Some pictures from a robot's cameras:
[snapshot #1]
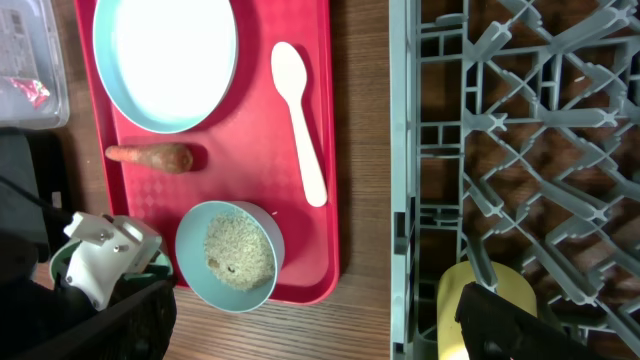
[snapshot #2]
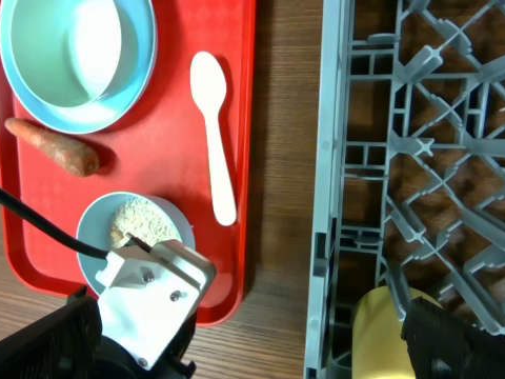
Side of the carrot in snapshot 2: left.
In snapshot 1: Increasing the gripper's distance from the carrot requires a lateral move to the right.
